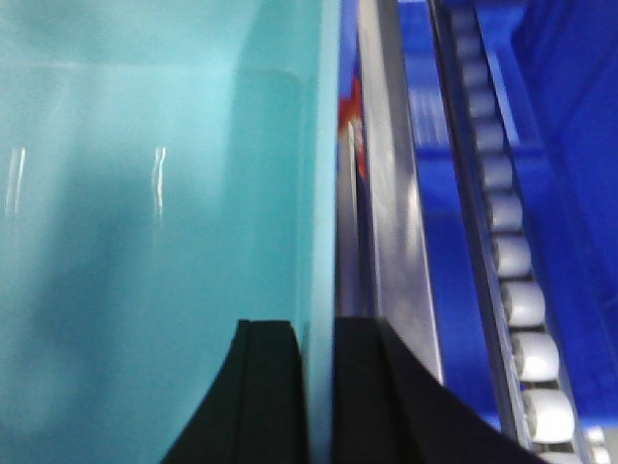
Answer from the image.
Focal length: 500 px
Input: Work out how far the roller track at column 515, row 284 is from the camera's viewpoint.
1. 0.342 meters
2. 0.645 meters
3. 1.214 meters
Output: 1
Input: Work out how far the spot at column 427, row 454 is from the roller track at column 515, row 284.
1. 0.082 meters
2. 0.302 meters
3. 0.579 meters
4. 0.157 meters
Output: 2
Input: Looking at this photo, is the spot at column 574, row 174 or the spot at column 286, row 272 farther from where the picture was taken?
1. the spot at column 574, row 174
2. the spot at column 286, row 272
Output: 1
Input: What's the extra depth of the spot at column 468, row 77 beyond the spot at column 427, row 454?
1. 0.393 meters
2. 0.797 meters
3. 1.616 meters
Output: 1
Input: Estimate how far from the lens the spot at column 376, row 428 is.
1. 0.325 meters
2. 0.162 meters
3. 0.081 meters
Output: 3
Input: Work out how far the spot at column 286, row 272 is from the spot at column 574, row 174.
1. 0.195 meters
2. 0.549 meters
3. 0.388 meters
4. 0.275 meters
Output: 4
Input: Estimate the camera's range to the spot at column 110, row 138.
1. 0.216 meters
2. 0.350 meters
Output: 1
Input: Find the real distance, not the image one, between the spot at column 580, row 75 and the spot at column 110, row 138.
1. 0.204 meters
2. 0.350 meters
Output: 2
